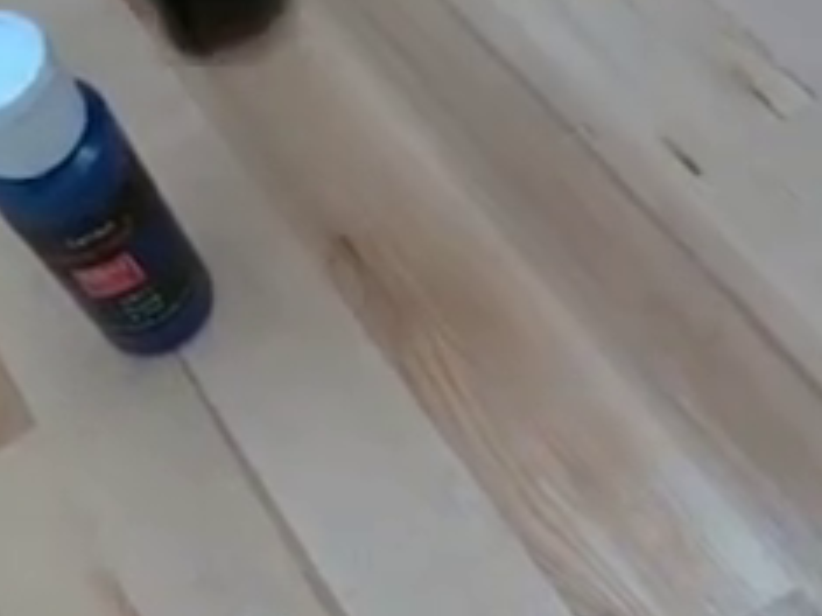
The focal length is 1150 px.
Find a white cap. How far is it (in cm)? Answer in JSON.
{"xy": [1, 89], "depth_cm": 22.1}
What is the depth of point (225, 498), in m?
0.29
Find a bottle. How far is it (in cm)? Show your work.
Location: (64, 180)
Opposite edges: (16, 229), (128, 140)
Span in the image = √((128 − 16)² + (229 − 140)²) = 143 px
Physical span ≈ 3.1 cm
Depth = focal length × physical span ÷ span in the image = 1150 × 3.1 ÷ 143 = 24.9 cm
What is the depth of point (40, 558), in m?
0.30
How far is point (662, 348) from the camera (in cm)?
27.8
